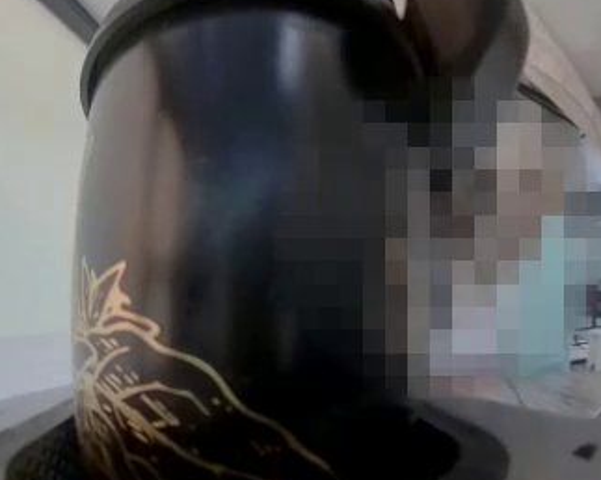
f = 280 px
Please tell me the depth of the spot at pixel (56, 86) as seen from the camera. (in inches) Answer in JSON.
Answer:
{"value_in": 26.0}
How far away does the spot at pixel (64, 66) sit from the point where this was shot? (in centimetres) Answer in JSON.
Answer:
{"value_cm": 67.7}
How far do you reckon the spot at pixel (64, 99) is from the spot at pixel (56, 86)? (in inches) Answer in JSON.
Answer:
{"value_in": 2.1}
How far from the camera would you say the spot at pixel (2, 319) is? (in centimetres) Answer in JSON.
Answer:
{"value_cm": 49.8}
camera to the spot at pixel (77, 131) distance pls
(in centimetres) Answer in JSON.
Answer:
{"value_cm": 78.4}
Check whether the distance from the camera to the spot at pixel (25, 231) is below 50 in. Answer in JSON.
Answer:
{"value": true}
